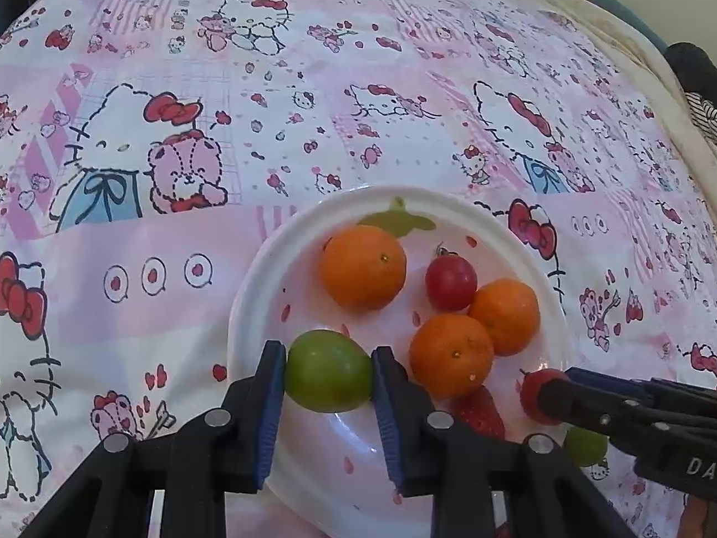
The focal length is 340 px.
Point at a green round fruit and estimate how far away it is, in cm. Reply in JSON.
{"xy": [328, 378], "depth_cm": 10.7}
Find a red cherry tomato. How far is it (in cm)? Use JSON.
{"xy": [451, 282], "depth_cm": 17.5}
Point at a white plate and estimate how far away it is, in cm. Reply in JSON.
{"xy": [246, 301], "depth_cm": 14.7}
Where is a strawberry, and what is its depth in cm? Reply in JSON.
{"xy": [482, 412], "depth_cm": 14.3}
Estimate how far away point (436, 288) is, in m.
0.178
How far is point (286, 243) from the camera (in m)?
0.164
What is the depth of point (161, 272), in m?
0.153
